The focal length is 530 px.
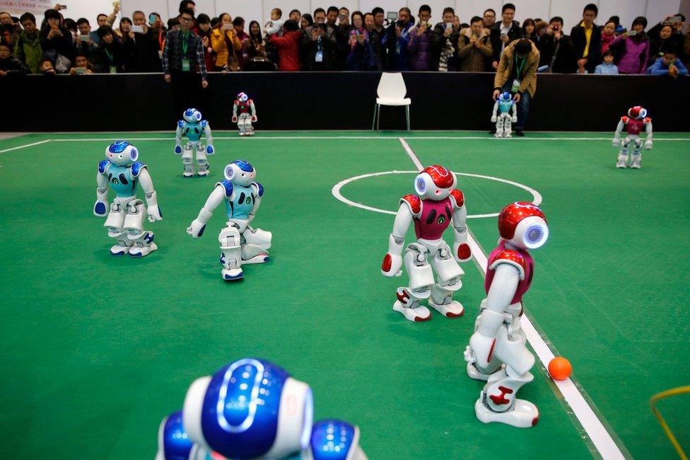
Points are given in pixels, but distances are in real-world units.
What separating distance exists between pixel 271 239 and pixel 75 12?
56.6 ft

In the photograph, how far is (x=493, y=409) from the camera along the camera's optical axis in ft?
10.0

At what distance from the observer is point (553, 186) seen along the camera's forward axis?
26.3ft

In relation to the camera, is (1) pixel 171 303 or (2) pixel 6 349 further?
(1) pixel 171 303

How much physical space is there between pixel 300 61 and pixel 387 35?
2280mm

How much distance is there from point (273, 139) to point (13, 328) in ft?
27.8

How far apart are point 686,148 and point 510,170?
4.96 m

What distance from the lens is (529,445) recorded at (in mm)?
2879

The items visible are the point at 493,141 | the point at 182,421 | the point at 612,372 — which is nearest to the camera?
the point at 182,421

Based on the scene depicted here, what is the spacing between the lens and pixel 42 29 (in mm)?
12539

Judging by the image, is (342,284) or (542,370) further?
(342,284)

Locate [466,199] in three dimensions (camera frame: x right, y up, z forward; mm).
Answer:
(1653, 417, 7242)

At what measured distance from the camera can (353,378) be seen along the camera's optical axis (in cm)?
342

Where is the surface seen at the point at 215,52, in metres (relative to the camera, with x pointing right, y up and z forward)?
(-3.14, 4.33, 13.02)

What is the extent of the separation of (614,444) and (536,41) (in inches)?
471

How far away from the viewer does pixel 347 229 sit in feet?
20.1

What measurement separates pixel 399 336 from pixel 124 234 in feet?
10.2

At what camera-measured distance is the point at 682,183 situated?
8.16 metres

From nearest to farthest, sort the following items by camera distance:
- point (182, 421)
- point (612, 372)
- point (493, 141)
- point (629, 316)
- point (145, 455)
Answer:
1. point (182, 421)
2. point (145, 455)
3. point (612, 372)
4. point (629, 316)
5. point (493, 141)

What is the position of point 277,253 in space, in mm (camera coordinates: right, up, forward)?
(-693, -236, 5488)

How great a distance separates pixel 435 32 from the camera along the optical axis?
43.5 ft

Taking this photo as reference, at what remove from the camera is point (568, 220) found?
6.46m

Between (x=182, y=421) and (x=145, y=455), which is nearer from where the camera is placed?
(x=182, y=421)
